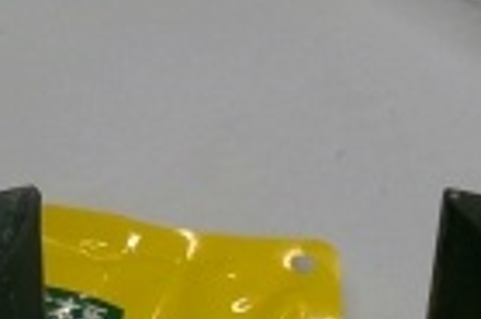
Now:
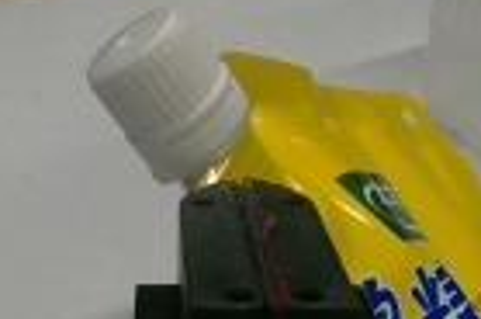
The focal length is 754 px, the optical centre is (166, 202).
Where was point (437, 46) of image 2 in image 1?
out of view
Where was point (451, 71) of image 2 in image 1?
out of view
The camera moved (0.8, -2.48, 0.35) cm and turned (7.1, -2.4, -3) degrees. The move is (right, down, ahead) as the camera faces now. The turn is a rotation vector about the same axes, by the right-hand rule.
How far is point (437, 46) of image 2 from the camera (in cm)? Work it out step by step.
Match in image 1: out of view, so can't triangulate
Estimated depth ≈ 35.7 cm
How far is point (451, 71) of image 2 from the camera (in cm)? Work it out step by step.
Match in image 1: out of view, so can't triangulate
Estimated depth ≈ 35.4 cm
